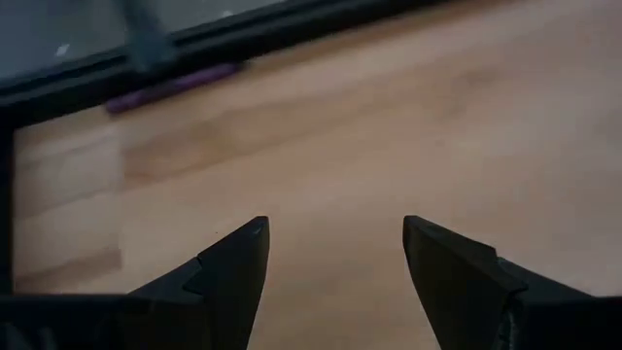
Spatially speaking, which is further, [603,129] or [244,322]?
[603,129]

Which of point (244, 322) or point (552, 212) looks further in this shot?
point (552, 212)

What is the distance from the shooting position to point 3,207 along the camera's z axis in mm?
166

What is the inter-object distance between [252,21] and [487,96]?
0.513ft

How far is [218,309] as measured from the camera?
0.062 metres

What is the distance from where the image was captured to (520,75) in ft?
0.657

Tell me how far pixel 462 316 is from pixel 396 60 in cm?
17.4

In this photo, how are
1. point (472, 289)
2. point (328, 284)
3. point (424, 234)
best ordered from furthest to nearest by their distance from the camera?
point (328, 284)
point (424, 234)
point (472, 289)

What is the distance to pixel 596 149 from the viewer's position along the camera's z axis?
179mm

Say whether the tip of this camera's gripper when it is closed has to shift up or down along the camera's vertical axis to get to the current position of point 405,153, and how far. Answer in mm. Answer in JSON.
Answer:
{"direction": "up", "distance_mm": 33}

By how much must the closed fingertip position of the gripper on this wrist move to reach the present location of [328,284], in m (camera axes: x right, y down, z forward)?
(-0.003, 0.033, 0.044)

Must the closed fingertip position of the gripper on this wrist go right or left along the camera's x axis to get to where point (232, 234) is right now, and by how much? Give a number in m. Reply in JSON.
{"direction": "left", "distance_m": 0.032}

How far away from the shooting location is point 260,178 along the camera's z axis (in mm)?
176

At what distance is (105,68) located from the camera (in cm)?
18.7

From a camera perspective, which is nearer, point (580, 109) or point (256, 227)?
point (256, 227)

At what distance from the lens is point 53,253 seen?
0.162 m

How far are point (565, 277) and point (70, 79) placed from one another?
293 millimetres

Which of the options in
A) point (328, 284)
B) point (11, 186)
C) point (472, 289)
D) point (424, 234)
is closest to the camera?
point (472, 289)

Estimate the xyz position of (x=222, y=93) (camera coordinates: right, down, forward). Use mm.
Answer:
(-58, -53, 199)

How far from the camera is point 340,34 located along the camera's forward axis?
21.7 centimetres

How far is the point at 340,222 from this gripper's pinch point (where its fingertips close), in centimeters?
5.6

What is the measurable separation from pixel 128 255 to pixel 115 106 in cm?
9.5

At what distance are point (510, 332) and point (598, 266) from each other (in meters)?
0.142

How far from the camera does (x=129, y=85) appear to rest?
0.194 metres

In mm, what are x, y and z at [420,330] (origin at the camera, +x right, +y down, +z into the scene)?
(50, 71, 145)

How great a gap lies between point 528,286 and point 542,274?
4.70 inches

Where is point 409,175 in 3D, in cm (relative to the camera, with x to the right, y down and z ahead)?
(5.4, -0.1, 17.5)
